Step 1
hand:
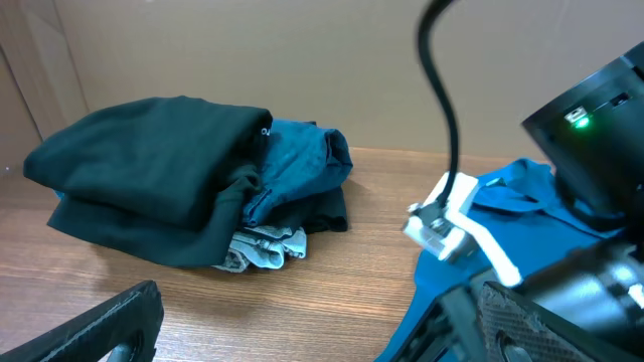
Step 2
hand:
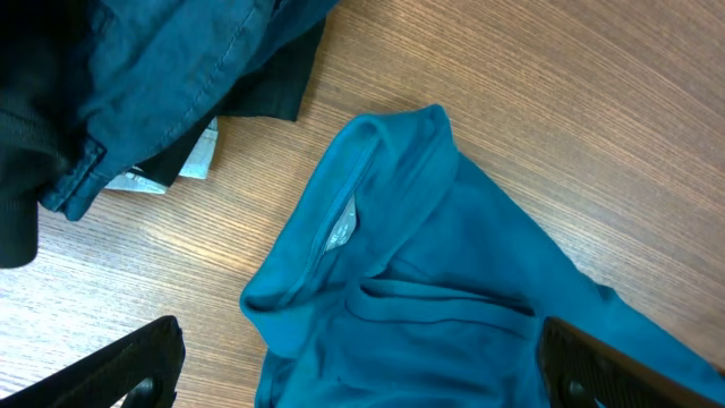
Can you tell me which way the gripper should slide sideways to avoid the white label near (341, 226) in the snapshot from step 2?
Right.

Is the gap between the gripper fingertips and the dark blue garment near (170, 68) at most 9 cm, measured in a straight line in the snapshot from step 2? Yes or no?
No.

